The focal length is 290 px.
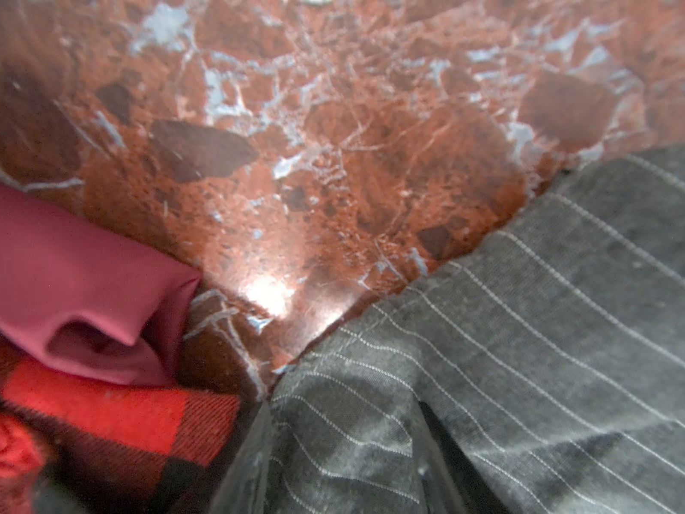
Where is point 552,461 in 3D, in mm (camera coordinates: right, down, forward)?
(73, 66, 100)

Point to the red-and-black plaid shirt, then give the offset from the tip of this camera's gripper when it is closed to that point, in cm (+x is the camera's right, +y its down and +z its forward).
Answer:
(110, 418), offset (-5.7, -1.3, -2.2)

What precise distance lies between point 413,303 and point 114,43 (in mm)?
98

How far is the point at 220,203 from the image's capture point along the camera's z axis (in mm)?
81

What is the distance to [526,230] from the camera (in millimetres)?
74

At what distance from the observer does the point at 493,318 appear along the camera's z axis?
0.079m

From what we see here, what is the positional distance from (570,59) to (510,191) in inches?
1.08

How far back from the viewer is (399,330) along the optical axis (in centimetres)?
8.8

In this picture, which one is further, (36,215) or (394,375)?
(394,375)

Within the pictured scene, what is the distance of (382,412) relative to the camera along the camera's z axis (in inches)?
3.81

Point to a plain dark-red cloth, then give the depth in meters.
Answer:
(65,276), 0.063 meters

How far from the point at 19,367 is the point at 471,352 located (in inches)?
4.51

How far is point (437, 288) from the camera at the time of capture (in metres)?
0.083

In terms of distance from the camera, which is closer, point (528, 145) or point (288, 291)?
point (528, 145)

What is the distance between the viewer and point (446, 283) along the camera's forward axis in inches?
3.25

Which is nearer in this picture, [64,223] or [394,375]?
[64,223]

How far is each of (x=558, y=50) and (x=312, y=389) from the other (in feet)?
0.358

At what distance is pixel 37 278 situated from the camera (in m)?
0.061

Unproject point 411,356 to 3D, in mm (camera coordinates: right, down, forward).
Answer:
(21, 29, 89)
